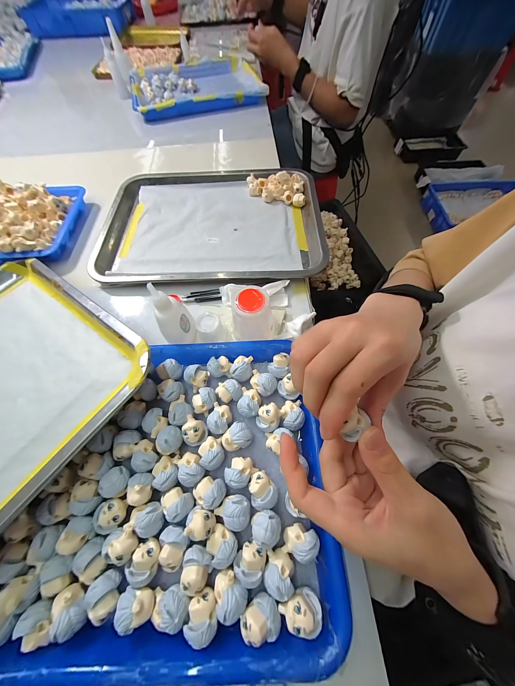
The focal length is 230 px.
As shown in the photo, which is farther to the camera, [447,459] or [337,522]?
[447,459]

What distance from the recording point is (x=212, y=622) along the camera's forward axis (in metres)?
0.160

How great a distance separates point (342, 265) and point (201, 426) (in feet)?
1.908

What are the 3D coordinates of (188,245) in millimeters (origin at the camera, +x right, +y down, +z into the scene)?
(-112, -157, 364)

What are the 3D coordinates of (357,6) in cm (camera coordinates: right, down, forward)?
(23.6, -79.2, 53.0)

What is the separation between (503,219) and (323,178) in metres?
0.899

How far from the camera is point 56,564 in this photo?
0.580 ft

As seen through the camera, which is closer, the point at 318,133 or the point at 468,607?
the point at 468,607

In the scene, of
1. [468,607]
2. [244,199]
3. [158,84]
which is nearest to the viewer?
[468,607]

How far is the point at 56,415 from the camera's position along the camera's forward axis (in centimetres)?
20.9

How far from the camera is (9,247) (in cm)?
33.1

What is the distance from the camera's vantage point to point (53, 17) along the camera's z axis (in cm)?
75.6

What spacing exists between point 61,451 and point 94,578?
4.03 inches

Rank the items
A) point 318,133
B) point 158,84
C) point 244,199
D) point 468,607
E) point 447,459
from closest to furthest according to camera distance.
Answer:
point 468,607, point 447,459, point 244,199, point 158,84, point 318,133

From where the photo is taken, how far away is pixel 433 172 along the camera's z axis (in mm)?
1535

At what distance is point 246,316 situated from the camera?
0.755 feet

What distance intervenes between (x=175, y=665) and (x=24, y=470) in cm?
18.1

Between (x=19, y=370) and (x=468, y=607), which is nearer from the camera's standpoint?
(x=468, y=607)

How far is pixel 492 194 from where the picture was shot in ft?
4.624

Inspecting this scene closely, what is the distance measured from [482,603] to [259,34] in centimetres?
108.6

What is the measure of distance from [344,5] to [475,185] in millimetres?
1470

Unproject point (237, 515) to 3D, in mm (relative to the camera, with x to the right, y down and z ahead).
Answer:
(-16, 140, 183)

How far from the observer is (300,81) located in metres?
0.645
